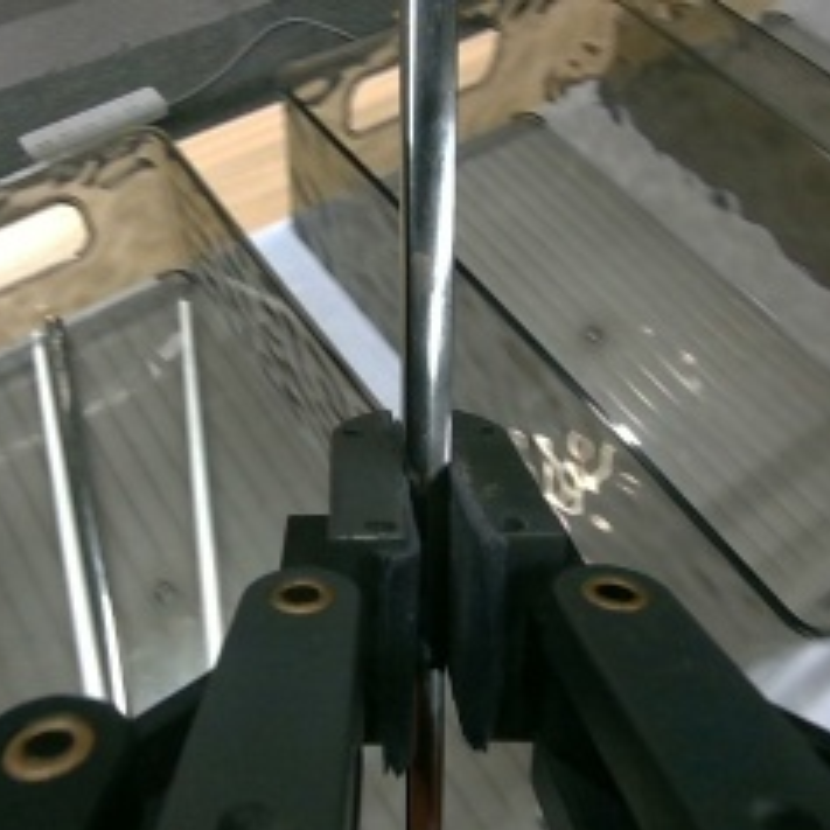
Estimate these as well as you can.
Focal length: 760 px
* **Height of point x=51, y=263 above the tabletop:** 3.3 cm
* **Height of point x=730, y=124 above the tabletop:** 5.9 cm
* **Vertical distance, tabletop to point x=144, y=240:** 2.5 cm
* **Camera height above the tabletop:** 25.9 cm
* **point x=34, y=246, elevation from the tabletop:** 4.4 cm
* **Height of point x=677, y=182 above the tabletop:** 2.2 cm
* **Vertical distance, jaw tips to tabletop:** 15.9 cm
